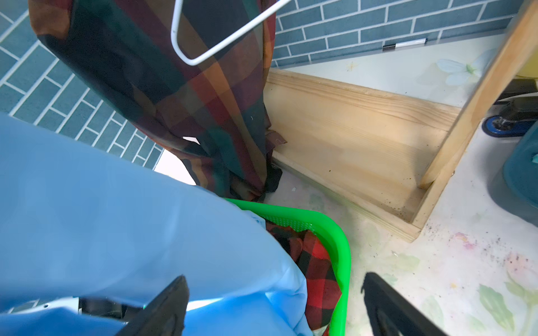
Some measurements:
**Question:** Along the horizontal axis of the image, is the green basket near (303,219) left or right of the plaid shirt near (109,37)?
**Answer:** Right.

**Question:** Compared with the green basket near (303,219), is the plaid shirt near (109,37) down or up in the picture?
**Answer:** Up.

